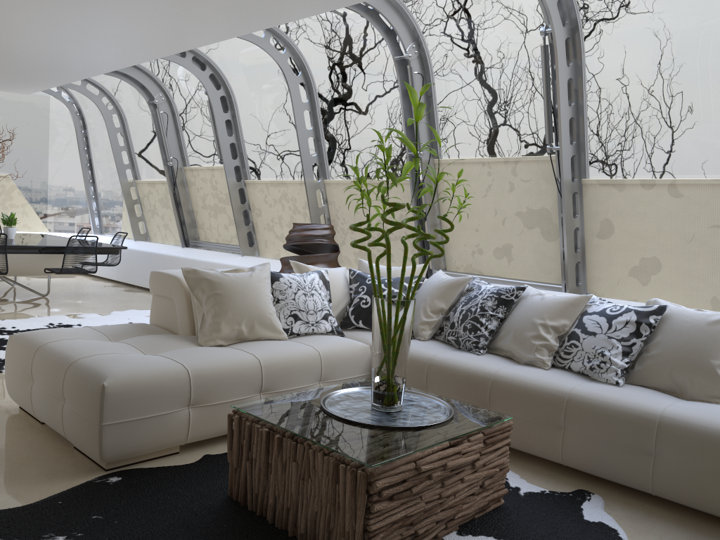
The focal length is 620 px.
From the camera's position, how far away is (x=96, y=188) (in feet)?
38.2

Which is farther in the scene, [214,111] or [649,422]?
[214,111]

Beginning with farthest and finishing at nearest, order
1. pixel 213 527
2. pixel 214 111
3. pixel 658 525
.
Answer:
pixel 214 111 → pixel 658 525 → pixel 213 527

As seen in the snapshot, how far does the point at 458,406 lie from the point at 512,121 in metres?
3.18

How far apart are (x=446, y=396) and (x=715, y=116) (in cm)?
271

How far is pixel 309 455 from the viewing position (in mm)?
2424

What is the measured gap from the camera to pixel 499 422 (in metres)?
2.86

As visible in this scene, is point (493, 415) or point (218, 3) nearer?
point (493, 415)

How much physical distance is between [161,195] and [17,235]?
7.11 feet

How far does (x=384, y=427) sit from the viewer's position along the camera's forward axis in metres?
2.61

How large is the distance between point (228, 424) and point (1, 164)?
10.1 metres

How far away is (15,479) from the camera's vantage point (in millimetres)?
2860

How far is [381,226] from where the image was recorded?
674cm

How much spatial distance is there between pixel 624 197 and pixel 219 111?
201 inches

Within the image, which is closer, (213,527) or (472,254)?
(213,527)

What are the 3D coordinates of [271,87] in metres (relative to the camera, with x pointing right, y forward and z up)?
(-1.05, 7.38, 2.16)

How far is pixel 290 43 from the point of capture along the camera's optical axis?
6.61 m

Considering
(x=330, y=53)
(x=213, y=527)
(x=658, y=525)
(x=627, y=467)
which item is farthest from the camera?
(x=330, y=53)

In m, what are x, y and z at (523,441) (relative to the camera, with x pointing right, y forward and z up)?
(0.90, 3.43, -0.94)

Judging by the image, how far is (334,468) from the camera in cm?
231

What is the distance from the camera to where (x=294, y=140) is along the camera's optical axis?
24.3 ft

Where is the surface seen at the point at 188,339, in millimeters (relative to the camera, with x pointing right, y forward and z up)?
(-1064, 3860, -433)

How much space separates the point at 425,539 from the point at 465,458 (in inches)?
14.1
